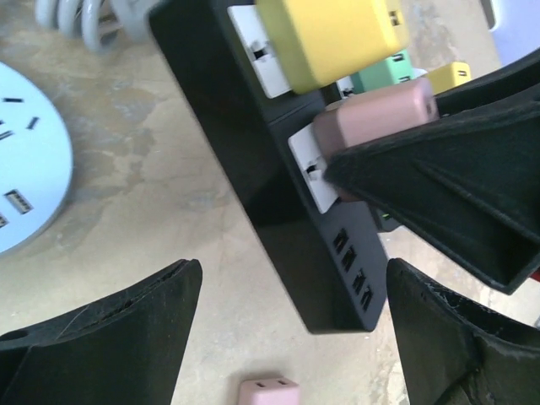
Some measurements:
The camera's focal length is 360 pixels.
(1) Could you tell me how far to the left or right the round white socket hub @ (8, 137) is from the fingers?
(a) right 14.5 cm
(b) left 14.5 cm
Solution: (b) left 14.5 cm
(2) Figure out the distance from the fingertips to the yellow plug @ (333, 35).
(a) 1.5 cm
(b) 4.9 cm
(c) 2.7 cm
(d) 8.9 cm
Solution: (d) 8.9 cm
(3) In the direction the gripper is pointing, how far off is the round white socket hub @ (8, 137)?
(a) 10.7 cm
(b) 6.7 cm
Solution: (b) 6.7 cm
